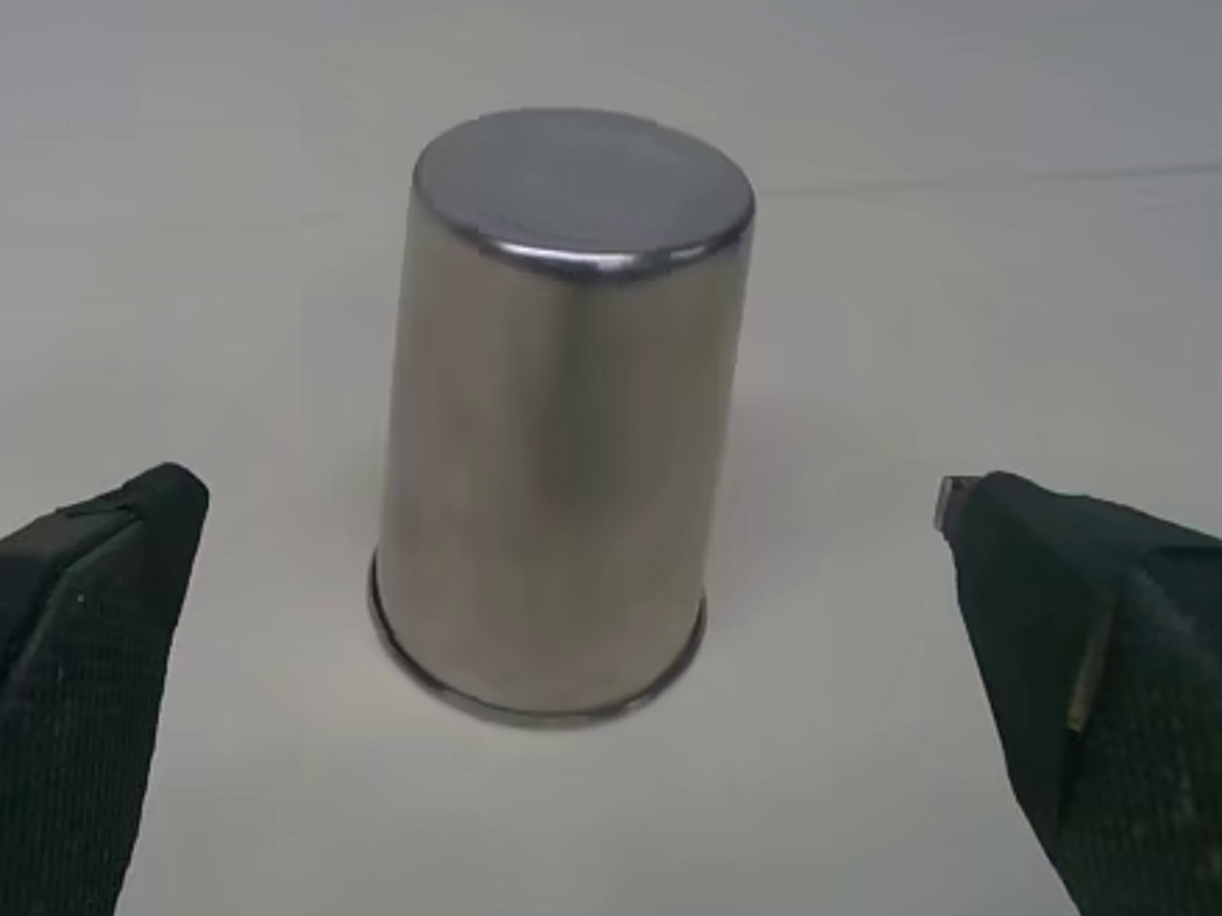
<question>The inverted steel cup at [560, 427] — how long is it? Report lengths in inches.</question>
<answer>Around 4.2 inches, longest side.</answer>
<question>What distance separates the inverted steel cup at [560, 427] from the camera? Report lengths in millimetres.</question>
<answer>167 millimetres or so.</answer>
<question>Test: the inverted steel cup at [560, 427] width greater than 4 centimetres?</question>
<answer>yep</answer>
